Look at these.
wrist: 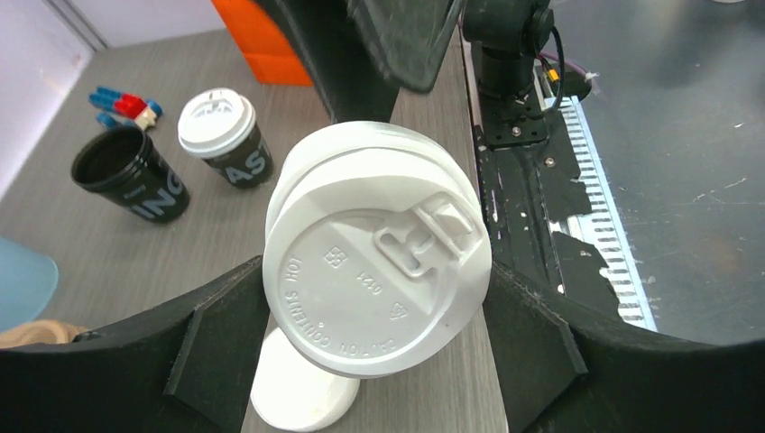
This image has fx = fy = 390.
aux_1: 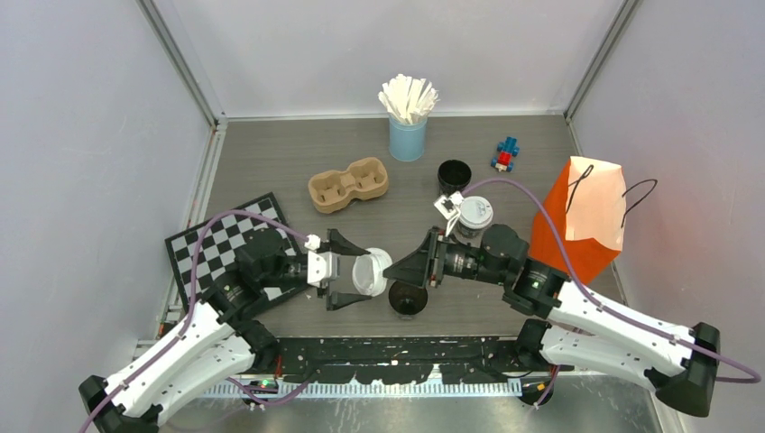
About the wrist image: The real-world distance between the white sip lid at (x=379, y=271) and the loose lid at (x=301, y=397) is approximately 9.8 inches.
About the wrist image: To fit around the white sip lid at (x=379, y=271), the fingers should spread 2.9 inches.
